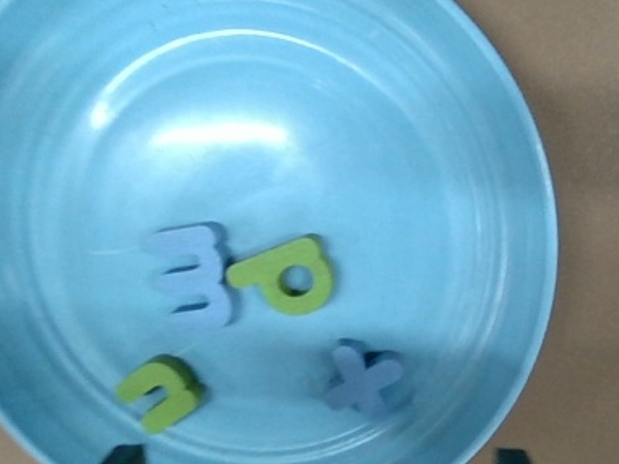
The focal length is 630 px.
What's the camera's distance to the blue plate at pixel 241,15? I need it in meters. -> About 0.198 m.
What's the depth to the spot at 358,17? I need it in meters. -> I'd say 0.188 m.
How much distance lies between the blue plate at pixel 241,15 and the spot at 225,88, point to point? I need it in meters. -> They're about 0.023 m apart.
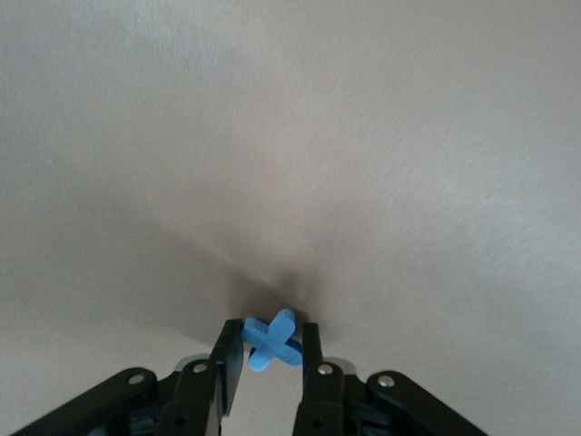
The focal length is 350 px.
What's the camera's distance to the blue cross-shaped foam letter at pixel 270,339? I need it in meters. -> About 0.148 m.
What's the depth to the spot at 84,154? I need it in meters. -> I'd say 0.143 m.
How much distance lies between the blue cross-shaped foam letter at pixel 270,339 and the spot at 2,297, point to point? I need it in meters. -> They're about 0.123 m apart.
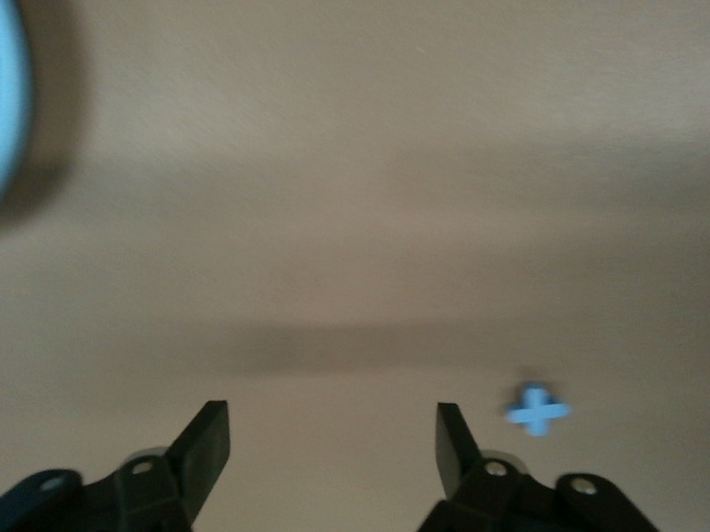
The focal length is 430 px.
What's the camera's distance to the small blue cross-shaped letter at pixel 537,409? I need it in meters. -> About 0.230 m.
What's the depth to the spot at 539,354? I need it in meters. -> I'd say 0.230 m.
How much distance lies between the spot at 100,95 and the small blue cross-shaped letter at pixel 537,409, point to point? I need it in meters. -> They're about 0.275 m apart.
